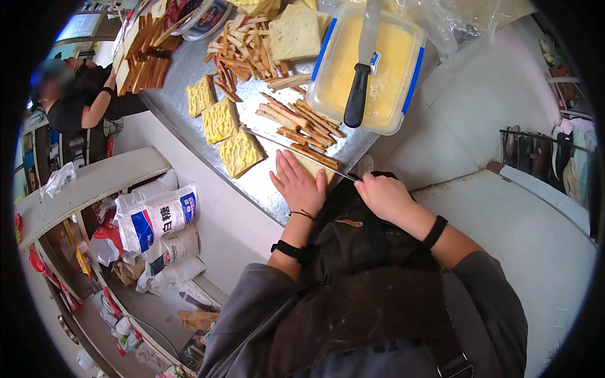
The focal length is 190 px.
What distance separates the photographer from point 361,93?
0.286m

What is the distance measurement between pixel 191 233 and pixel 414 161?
6.585 ft

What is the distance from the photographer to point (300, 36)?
29.3 cm

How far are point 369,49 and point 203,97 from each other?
1.411ft

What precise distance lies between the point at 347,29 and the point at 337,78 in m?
0.111

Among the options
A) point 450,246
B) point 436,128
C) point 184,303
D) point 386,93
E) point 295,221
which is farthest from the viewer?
point 184,303

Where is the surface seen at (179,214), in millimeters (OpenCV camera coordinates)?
(-1075, 165, 1366)

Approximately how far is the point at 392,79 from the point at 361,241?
0.997 ft

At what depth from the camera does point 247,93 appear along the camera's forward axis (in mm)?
426

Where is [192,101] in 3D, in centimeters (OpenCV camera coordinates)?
(-33.0, -26.8, 43.6)

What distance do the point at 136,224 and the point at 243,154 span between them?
1.187 m

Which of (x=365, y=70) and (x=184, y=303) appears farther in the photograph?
(x=184, y=303)

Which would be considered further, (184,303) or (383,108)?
(184,303)

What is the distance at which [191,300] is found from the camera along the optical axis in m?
1.900

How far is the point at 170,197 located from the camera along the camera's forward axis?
1279mm

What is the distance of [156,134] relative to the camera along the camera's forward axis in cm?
152.3

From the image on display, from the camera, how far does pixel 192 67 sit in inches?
16.62

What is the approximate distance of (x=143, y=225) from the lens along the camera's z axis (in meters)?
1.004

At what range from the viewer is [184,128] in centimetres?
49.1

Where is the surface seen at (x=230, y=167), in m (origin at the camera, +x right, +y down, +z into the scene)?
(-0.200, -0.071, 0.473)

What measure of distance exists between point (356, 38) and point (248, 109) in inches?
12.12

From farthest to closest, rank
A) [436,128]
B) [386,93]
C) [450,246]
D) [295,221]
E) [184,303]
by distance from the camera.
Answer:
1. [184,303]
2. [436,128]
3. [295,221]
4. [386,93]
5. [450,246]

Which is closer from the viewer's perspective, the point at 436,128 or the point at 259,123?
the point at 259,123
